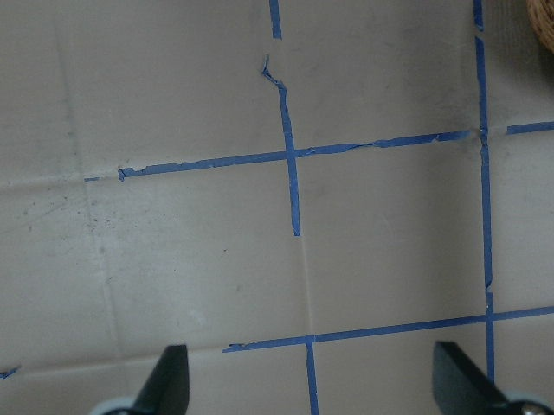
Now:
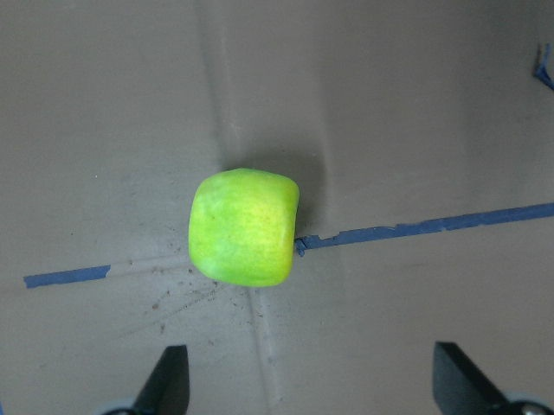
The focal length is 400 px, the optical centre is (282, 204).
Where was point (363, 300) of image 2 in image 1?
[163, 212]
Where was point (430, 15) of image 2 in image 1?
[198, 34]
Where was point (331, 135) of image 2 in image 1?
[139, 104]
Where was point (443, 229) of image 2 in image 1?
[211, 167]
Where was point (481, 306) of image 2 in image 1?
[237, 217]
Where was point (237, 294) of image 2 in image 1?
[81, 206]
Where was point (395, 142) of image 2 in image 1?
[179, 110]
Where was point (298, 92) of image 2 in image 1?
[118, 77]
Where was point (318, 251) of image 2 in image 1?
[133, 178]
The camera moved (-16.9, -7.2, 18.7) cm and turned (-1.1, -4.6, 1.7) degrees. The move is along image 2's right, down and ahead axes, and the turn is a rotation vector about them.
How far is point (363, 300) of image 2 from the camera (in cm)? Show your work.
In image 1: (163, 212)
Lens distortion: small
With the camera's turn undone = (163, 212) rotated by (1.1, 4.6, -1.7) degrees = (197, 207)
Disparity in x = 197 - 363 = -166 px
Pixels from centre = 197 - 282 = -85 px
Depth = (focal length * move right - pixels from centre * move ahead) / disparity = (400 * (-16.9) - (-85) * 18.7) / (-166) = (-6760 - (-1589.5)) / (-166) = -5170.5 / (-166) = 31.1 cm
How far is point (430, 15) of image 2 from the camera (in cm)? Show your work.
In image 1: (198, 34)
Lens distortion: small
With the camera's turn undone = (198, 34) rotated by (1.1, 4.6, -1.7) degrees = (225, 29)
Disparity in x = 225 - 430 = -205 px
Pixels from centre = 225 - 282 = -57 px
Depth = (focal length * move right - pixels from centre * move ahead) / disparity = (400 * (-16.9) - (-57) * 18.7) / (-205) = (-6760 - (-1065.9)) / (-205) = -5694.1 / (-205) = 27.8 cm
